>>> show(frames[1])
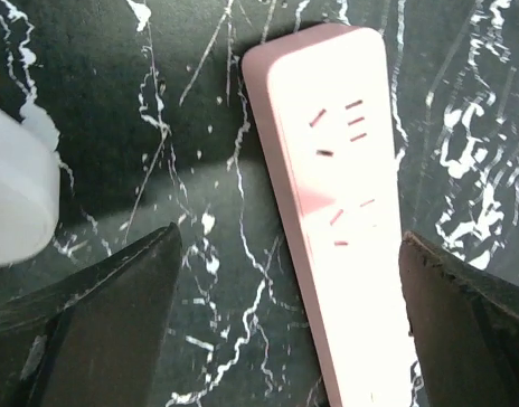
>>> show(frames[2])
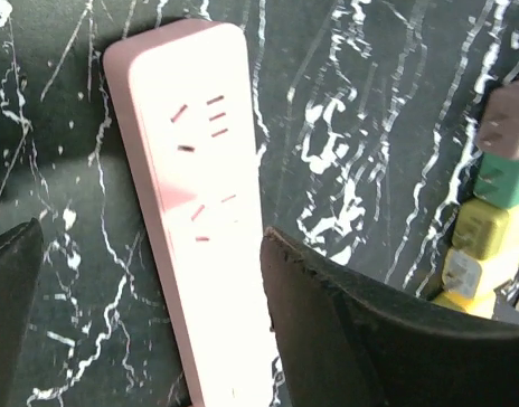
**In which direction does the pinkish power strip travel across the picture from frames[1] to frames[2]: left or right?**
left

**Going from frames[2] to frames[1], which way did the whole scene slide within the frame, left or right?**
right

